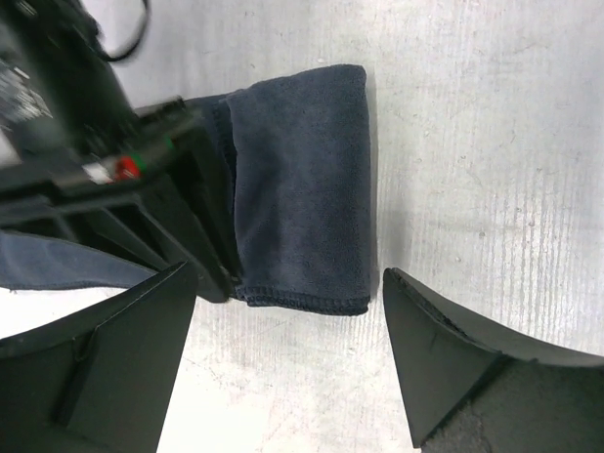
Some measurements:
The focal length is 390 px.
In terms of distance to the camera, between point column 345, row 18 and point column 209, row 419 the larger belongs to point column 209, row 419.
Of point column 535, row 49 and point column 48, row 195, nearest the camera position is point column 48, row 195.
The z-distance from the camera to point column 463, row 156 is 9 inches.
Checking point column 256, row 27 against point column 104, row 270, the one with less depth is point column 256, row 27.
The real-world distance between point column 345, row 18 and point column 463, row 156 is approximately 5 inches.
